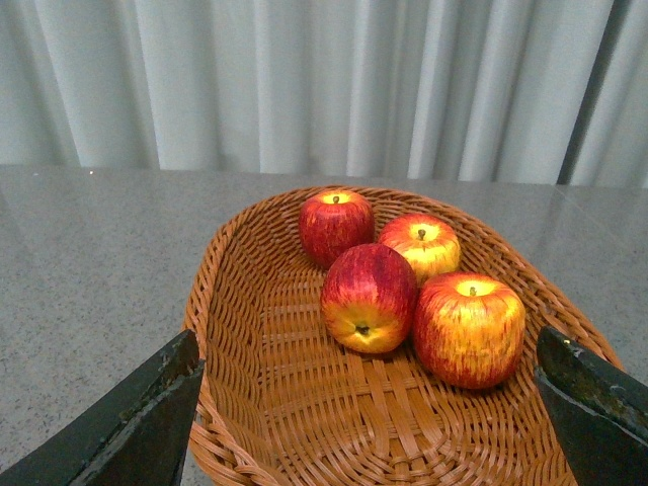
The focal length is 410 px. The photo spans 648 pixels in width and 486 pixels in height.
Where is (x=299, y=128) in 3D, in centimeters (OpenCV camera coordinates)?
(-3.9, -18.9, 63.1)

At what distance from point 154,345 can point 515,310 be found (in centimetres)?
25.7

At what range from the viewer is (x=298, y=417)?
0.240 metres

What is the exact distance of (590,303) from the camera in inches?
14.64

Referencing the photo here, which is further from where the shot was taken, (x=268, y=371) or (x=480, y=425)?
(x=268, y=371)

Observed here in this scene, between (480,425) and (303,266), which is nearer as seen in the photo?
(480,425)

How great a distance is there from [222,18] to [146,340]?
18.96 inches

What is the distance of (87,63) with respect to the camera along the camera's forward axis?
0.584 m

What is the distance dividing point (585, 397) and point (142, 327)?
0.320 metres

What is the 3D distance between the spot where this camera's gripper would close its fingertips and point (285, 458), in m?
0.148

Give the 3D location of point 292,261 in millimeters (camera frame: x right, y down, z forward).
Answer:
(-31, 12, 392)

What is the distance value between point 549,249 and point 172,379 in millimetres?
476

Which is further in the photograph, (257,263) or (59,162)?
(59,162)

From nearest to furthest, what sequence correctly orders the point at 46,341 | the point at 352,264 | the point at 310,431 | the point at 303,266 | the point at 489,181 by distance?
the point at 310,431 → the point at 352,264 → the point at 46,341 → the point at 303,266 → the point at 489,181

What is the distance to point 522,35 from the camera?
1.865 ft

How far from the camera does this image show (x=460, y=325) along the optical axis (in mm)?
233

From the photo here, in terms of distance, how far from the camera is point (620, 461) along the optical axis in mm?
72

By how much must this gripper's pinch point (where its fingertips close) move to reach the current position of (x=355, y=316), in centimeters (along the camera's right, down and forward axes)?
(1.2, 2.3, 16.3)

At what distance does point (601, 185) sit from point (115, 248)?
72.0cm

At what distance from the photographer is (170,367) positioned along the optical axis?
0.268 ft

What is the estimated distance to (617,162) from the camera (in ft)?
2.132

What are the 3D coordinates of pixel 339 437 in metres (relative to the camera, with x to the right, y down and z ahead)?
(0.009, 0.108, 0.229)

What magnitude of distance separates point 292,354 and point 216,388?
0.092 metres

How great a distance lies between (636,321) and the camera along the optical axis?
350mm

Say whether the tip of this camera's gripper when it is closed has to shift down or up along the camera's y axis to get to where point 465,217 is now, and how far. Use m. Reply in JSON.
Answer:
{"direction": "up", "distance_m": 0.050}

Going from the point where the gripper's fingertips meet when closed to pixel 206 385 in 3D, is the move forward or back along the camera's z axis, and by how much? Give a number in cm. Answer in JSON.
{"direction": "forward", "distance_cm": 8.9}

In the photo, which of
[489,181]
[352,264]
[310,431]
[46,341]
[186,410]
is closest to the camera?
[186,410]
